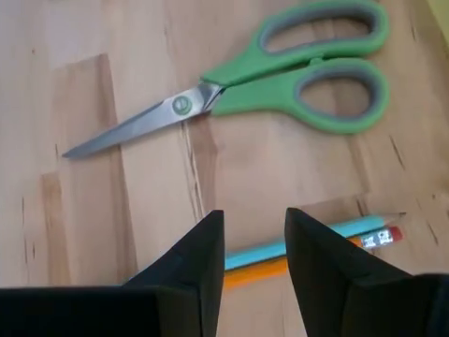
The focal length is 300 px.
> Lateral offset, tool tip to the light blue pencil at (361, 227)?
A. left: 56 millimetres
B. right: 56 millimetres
B
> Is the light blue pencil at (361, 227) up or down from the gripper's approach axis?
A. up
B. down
B
